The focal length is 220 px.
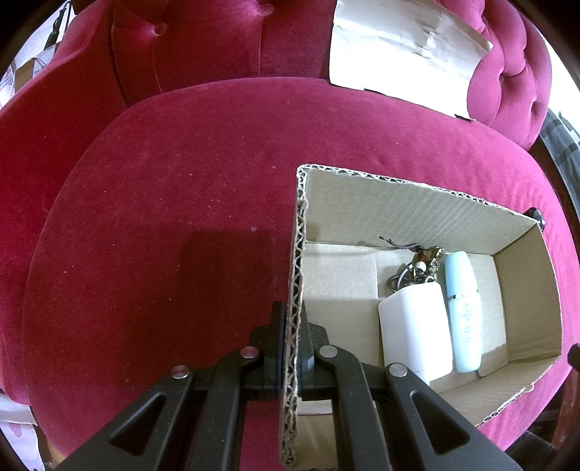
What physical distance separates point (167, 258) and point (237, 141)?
0.132 meters

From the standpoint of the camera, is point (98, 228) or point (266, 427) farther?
point (98, 228)

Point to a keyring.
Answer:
(417,270)

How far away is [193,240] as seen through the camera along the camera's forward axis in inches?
5.95

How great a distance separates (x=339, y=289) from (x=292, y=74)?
0.363 metres

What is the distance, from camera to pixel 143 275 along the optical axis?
0.453 feet

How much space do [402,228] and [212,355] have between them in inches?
5.54

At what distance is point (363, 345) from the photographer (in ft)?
0.404

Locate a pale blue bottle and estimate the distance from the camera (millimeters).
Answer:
(462, 312), 115 millimeters

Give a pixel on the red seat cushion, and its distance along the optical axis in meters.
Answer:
(163,217), 0.159 meters

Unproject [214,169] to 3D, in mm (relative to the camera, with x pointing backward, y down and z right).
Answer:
(-182, -72, -64)

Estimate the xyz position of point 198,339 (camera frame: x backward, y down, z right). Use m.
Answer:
(-0.122, 0.055, -0.054)

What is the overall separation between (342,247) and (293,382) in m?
0.106

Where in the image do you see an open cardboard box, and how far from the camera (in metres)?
(406, 203), 0.105 metres

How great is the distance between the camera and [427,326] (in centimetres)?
9.1

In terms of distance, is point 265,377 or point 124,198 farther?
point 124,198

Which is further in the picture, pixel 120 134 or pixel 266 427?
pixel 120 134

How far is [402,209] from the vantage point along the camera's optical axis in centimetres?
11.1

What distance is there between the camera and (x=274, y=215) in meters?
0.162

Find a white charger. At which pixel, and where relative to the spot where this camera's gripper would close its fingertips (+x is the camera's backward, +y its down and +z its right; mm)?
(413, 326), offset (37, 3, 64)

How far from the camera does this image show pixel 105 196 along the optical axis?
170mm

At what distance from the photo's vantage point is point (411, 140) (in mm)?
214
